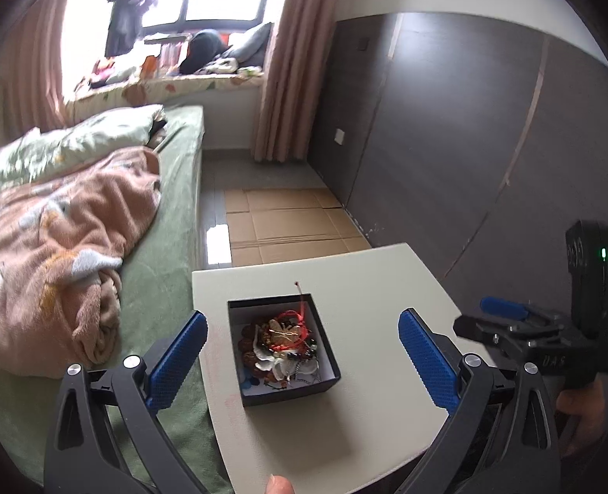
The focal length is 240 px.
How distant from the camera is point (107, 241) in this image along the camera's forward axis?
306 millimetres

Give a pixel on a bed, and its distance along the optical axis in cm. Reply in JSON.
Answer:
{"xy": [162, 267], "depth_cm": 34.2}

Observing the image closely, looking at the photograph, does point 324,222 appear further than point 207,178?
No

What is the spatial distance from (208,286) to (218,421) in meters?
0.199

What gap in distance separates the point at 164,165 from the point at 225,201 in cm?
68.5

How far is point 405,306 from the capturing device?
37.8 centimetres

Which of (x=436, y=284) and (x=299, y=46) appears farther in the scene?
(x=299, y=46)

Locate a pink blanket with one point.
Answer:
(60, 244)

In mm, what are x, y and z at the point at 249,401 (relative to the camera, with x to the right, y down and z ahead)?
(-55, 157, 202)

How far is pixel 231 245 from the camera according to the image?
104.0 centimetres

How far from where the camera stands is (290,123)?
1.486 m

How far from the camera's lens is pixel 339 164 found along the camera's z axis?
1423 mm

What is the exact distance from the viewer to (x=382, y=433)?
0.216m

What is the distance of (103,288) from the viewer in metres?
0.239

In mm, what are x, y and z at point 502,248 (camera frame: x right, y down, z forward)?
(611, 7, 549)

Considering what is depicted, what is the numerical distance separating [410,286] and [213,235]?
907mm

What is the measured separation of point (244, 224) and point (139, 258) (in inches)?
32.81

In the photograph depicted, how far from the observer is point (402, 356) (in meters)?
0.307

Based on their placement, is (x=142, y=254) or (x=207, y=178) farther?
(x=207, y=178)
